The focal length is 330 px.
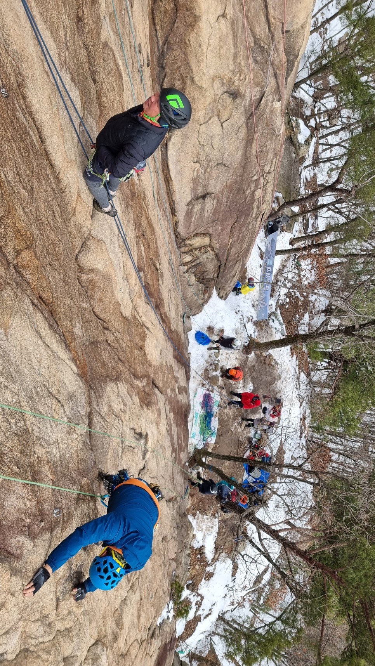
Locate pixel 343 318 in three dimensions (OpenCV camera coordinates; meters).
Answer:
(5.00, -0.47, 10.50)

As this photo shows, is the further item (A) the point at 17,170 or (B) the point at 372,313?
(B) the point at 372,313

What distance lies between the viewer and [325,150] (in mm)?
14328

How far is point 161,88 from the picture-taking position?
5.61 metres

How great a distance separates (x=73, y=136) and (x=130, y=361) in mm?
2979

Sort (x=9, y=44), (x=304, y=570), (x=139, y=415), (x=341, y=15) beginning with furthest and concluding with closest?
(x=341, y=15)
(x=304, y=570)
(x=139, y=415)
(x=9, y=44)

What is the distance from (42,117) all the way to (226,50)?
4.33 meters

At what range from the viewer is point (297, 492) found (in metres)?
11.2

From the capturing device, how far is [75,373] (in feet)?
12.0

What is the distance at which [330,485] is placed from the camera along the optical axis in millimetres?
9094

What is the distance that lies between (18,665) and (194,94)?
7.62 metres

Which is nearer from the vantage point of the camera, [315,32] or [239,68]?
[239,68]

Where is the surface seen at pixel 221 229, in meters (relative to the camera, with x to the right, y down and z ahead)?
(0.82, -2.51, 7.98)

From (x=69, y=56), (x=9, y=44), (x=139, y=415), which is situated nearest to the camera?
(x=9, y=44)

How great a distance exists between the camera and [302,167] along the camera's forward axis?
13945 mm

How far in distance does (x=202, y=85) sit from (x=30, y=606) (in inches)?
290

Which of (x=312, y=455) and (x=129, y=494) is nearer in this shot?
(x=129, y=494)

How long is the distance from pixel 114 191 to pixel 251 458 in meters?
8.26

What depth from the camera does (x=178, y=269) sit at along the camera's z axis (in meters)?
7.68

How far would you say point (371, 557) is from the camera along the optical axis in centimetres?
679

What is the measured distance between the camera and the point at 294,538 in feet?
36.8

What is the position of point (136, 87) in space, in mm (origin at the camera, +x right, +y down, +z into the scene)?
(-766, -3714, 4961)

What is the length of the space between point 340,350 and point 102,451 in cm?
899
